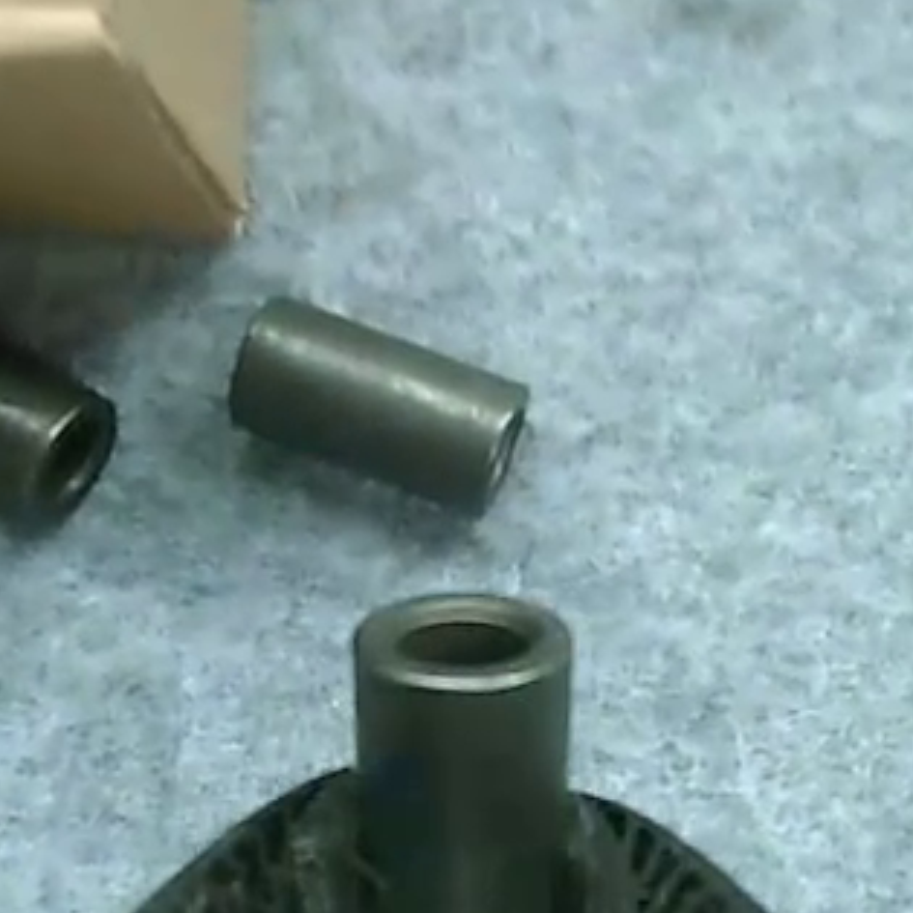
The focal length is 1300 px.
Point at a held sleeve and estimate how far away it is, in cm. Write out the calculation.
Pixel: (465, 743)
Edges: (357, 814), (569, 814)
Apparent size = 569 - 357 = 212 px
Real size ≈ 1.8 cm
Depth = focal length * real size / apparent size = 1300 * 1.8 / 212 = 11.0 cm
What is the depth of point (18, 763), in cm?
17.1
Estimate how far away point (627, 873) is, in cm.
11.2
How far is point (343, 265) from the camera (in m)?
0.176
